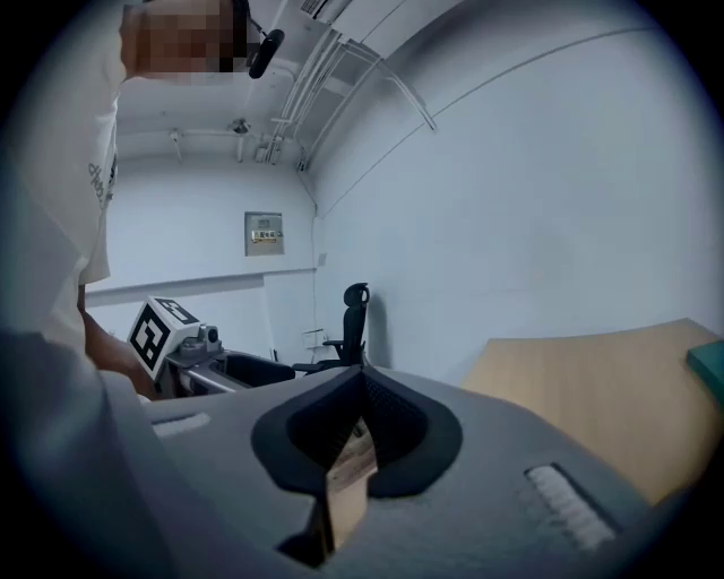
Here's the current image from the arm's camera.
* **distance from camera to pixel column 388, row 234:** 1.22 meters.
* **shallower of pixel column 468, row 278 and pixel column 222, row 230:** Pixel column 468, row 278.
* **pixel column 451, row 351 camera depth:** 0.93 meters.
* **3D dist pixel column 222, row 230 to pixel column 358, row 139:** 1.66 meters.
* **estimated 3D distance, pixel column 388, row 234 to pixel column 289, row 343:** 1.60 meters.
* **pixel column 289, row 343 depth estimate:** 1.84 meters.
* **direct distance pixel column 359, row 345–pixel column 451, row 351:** 0.66 meters.
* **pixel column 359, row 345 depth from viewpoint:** 1.27 meters.
